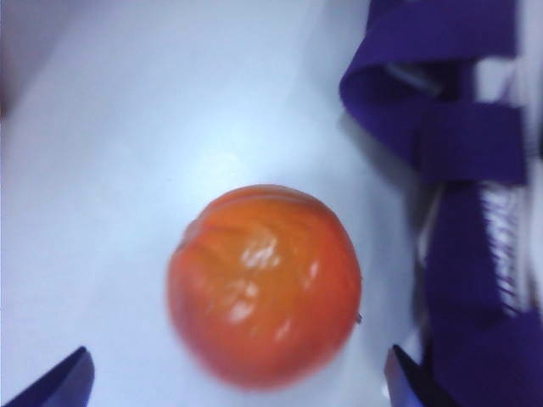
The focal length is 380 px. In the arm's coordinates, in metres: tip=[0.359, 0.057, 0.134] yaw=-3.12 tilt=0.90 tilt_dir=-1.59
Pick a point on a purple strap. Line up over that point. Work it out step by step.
Purple strap: pixel (457, 169)
Spot straight below the gripper: (244, 349)
Offset right in the image ≈ 0.088 m
Offset up in the image ≈ 0.075 m
Image right, in the arm's axes = (cos(yaw), sin(yaw)) = (cos(-3.12), sin(-3.12)) = (-1.000, -0.022)
Image up, in the arm's axes = (-sin(yaw), cos(yaw)) = (0.022, -1.000)
Move = offset right × image right + offset up × image up = 0.088 × (-1.000, -0.022) + 0.075 × (0.022, -1.000) = (-0.086, -0.077) m
Target = tip + move = (0.359, 0.057) + (-0.086, -0.077) = (0.273, -0.020) m
Distance to move = √((-0.086)² + (-0.077)²) = 0.115 m
Lined up already (within 0.02 m)? 0.115 ≥ 0.02, so no
